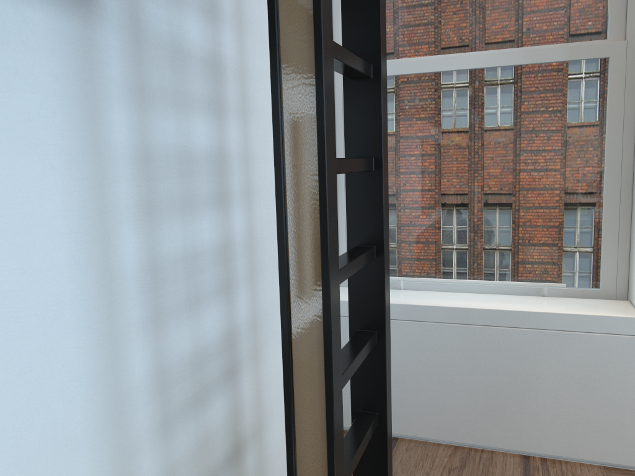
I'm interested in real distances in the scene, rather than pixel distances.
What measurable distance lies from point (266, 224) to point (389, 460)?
95 cm

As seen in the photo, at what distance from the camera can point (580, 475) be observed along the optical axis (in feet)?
7.68

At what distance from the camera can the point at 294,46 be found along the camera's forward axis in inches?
45.0

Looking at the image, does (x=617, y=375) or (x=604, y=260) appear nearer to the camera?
(x=617, y=375)

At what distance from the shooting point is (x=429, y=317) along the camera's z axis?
257 centimetres

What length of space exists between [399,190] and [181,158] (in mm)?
1527

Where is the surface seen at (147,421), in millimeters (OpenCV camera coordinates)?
(-449, 487, 1456)

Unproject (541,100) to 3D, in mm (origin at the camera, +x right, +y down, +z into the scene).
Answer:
(1054, -649, 2586)

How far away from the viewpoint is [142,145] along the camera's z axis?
142 cm

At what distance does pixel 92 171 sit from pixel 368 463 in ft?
4.07

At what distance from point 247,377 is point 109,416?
0.73 meters

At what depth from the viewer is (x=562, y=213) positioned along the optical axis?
262 centimetres

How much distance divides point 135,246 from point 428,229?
1.78 m

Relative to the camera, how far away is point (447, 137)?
275 cm

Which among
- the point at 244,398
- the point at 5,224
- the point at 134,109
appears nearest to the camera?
the point at 5,224

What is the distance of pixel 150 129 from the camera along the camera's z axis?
1447mm

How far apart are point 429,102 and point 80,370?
2118 mm

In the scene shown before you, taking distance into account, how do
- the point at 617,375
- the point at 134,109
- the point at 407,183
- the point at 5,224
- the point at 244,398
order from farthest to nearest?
the point at 407,183, the point at 617,375, the point at 244,398, the point at 134,109, the point at 5,224

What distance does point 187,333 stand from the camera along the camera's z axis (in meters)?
1.63

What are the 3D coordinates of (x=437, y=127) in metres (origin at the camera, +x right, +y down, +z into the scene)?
(0.60, -0.55, 2.76)

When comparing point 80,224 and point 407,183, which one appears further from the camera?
point 407,183

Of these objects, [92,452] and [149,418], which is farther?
[149,418]

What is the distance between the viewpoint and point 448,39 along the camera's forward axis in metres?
2.72
